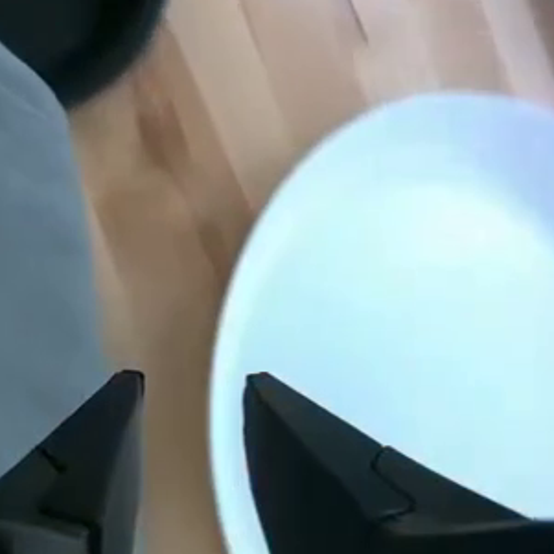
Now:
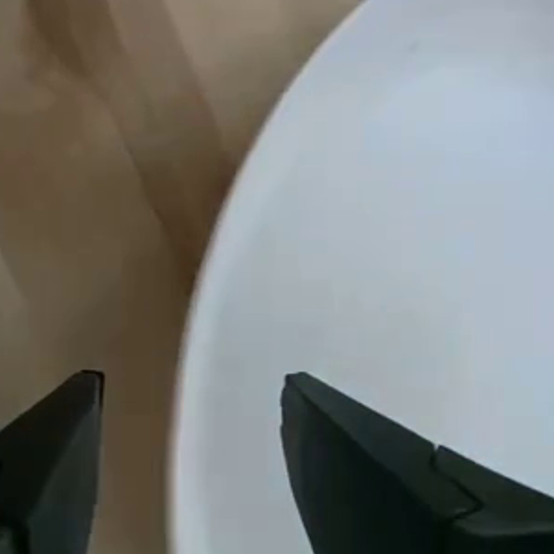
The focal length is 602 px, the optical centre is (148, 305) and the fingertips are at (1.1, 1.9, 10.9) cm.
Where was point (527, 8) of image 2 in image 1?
[457, 141]
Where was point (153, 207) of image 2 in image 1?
[208, 255]
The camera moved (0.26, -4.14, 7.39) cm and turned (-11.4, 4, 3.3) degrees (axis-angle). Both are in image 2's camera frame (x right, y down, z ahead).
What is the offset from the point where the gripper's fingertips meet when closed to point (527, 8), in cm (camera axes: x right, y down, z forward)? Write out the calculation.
Same point in image 1: (457, 141)
Lens distortion: small
Corrected for the turn = (457, 141) rotated by (11.4, -4, -3.3) degrees = (414, -7)
Parallax in x = 414 - 527 = -113 px
Pixels from centre = 414 - 148 = 266 px
Depth = (focal length * move right - pixels from centre * move ahead) / parallax = (602 * 0.26 - 266 * 7.39) / (-113) = (156.52 - 1965.74) / (-113) = -1809.22 / (-113) = 16.0 cm
Right of the camera ~ 10.2 cm
Down from the camera ~ -8.0 cm
From the fingertips = (right, down, depth) - fingertips = (10.2, -8.0, 16.0) - (1.1, 1.9, 10.9) = (9.1, -9.9, 5.1) cm
Between the fingers? no
